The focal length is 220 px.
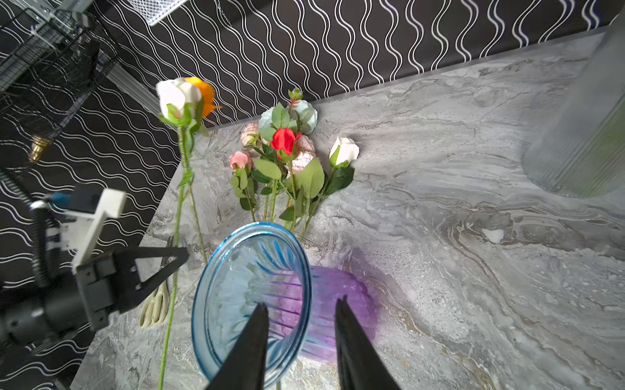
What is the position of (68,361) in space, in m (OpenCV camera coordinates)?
(-0.587, 0.410, 0.552)

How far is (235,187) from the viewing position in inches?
20.35

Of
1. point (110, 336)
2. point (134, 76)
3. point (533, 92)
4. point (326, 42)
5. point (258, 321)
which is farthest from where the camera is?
point (134, 76)

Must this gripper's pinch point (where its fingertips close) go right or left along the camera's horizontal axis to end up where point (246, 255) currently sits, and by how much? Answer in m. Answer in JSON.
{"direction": "left", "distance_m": 0.044}

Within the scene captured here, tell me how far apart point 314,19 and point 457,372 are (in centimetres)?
57.0

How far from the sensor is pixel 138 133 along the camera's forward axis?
0.71 m

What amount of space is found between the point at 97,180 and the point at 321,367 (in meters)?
0.73

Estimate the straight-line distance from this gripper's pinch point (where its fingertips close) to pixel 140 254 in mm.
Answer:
254

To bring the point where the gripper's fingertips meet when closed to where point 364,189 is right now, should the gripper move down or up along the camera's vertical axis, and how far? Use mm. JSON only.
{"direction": "up", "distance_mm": 50}

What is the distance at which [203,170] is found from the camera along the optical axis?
66.4 centimetres

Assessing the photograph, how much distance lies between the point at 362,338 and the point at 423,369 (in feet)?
0.88

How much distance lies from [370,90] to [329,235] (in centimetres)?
34.6

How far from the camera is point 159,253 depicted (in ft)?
0.91

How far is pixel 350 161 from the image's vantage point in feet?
1.33

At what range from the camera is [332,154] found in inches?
16.03

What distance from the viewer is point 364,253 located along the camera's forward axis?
34.2 cm

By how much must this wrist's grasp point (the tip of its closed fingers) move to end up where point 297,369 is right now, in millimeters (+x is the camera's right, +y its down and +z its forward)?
(-4, 190, 217)

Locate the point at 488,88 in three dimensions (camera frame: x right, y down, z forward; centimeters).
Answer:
(32.0, -16.1, 37.2)

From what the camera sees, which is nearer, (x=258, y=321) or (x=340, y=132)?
(x=258, y=321)

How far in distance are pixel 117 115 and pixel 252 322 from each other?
83.9cm

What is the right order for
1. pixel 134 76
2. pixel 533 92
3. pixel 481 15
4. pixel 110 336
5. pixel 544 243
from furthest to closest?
1. pixel 134 76
2. pixel 110 336
3. pixel 481 15
4. pixel 533 92
5. pixel 544 243

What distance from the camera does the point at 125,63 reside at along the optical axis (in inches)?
25.54

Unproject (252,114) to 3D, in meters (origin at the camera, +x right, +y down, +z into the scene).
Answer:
(-0.156, -0.229, 0.709)

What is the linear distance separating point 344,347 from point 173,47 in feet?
2.38

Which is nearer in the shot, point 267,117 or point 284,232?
point 284,232

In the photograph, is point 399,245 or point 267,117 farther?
point 267,117

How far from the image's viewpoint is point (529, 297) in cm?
24.1
